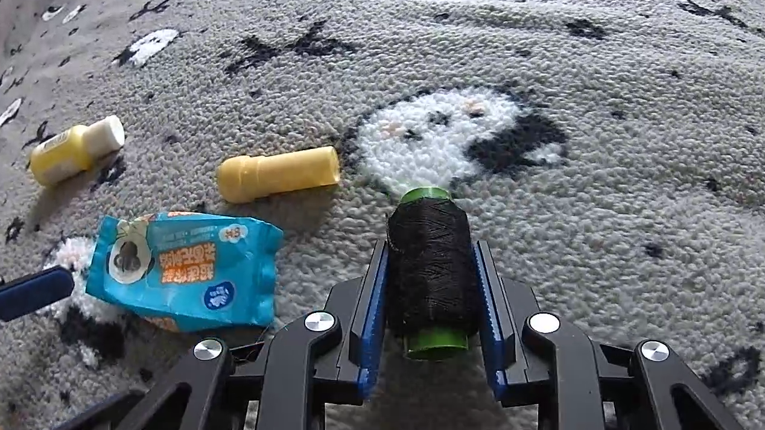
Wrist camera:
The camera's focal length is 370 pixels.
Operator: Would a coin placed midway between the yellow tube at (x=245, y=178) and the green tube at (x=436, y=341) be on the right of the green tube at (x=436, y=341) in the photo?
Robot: No
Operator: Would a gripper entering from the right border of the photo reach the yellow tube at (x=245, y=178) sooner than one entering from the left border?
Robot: No
